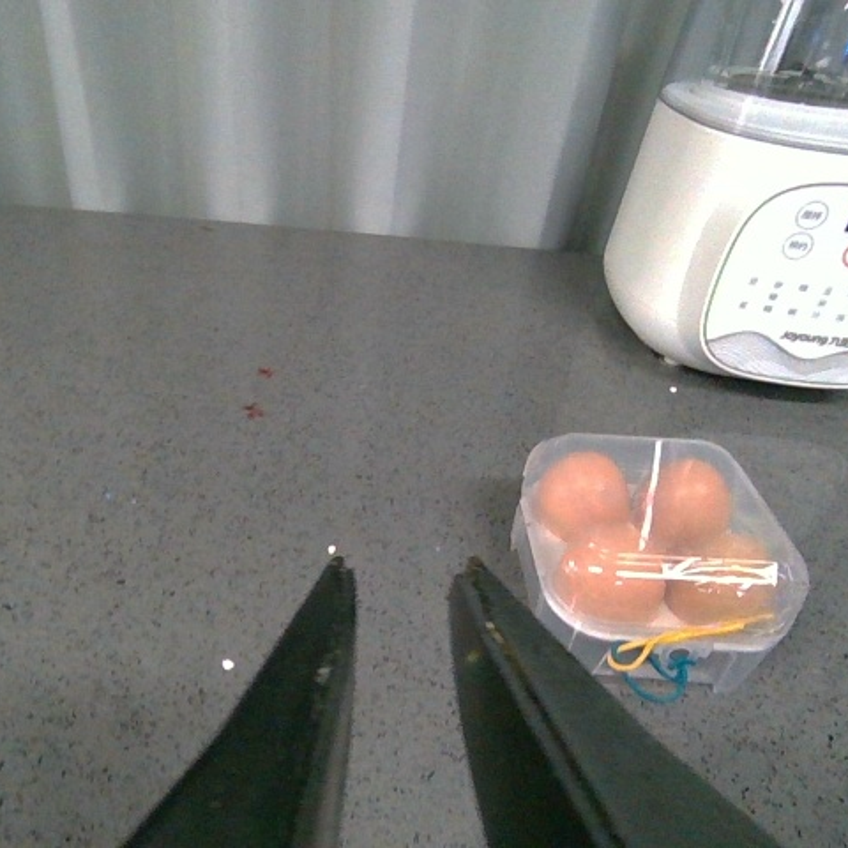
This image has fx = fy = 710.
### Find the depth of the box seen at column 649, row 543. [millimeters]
Close to 280 mm.

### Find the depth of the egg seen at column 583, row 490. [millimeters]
Close to 308 mm.

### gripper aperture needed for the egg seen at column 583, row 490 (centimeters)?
I'd estimate 4 cm.

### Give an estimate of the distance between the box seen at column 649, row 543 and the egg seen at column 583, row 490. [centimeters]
roughly 4 cm

